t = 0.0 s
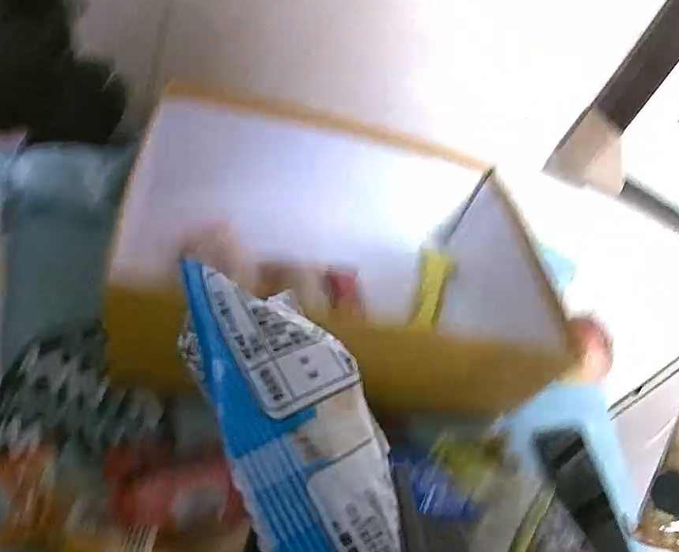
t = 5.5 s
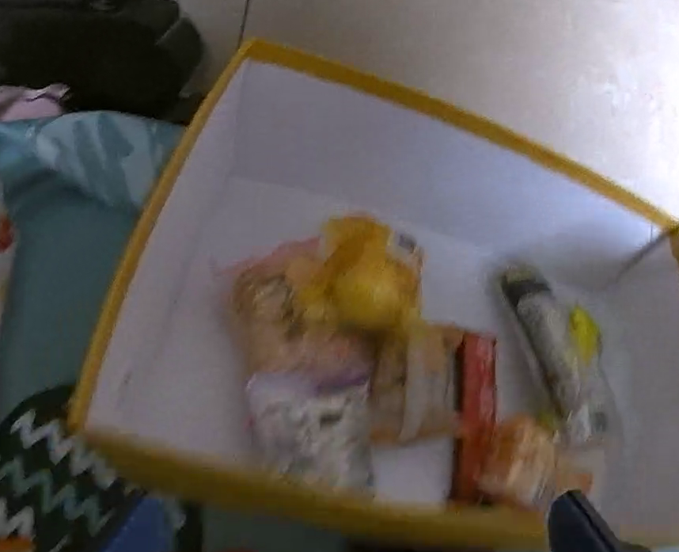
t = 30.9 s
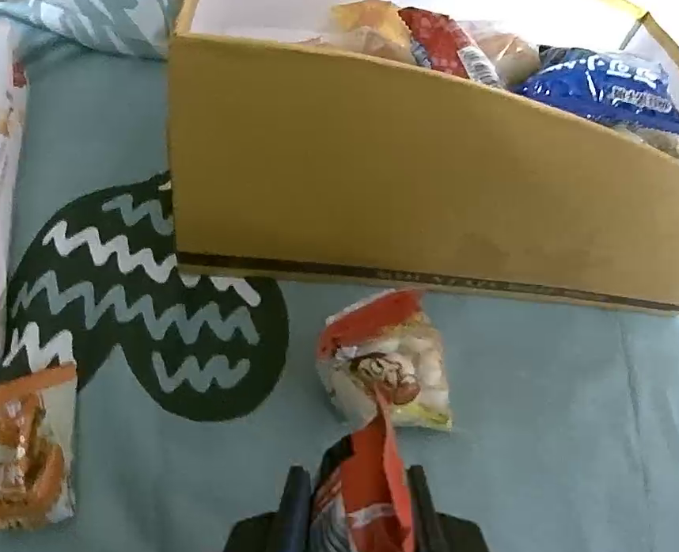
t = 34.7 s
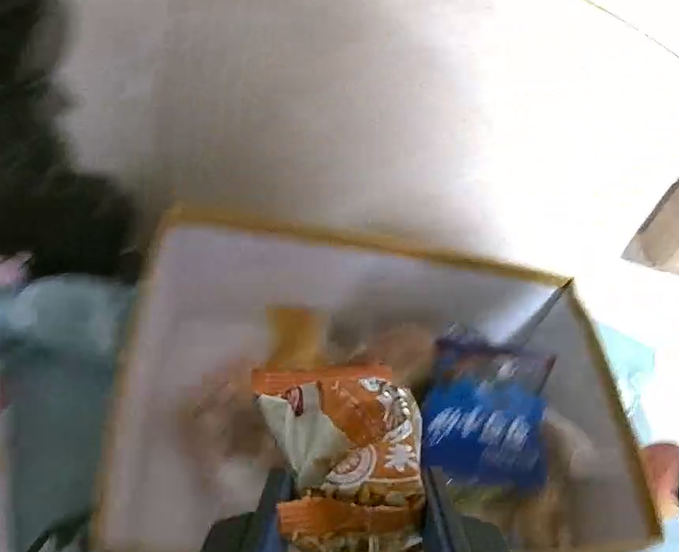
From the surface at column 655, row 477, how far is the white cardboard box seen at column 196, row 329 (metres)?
The distance is about 0.409 meters.
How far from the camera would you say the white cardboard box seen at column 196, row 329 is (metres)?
Roughly 0.387 meters from the viewpoint.
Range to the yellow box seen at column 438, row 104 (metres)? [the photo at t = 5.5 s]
I'd estimate 0.270 meters.
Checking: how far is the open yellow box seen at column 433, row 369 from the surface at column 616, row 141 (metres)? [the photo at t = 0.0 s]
Around 0.381 meters, point to point.
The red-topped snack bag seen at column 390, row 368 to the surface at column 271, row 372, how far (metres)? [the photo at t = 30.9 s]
About 0.053 meters, straight-line.
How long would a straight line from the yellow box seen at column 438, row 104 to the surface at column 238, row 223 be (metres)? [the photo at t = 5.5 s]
Roughly 0.148 meters in a straight line.
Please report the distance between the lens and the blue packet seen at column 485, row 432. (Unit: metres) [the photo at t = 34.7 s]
0.273 meters.
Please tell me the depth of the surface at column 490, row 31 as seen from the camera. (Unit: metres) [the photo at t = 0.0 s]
Close to 0.440 meters.
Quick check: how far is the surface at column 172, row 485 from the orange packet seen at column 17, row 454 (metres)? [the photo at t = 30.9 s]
The distance is about 0.062 meters.
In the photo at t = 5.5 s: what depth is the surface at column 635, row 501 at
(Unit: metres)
Around 0.254 meters.
